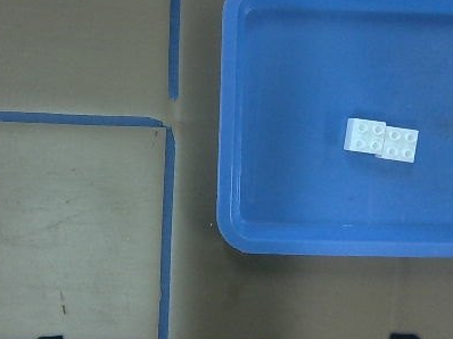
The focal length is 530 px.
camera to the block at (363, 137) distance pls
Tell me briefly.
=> Depth: 51.8 centimetres.
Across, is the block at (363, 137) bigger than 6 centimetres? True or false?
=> False.
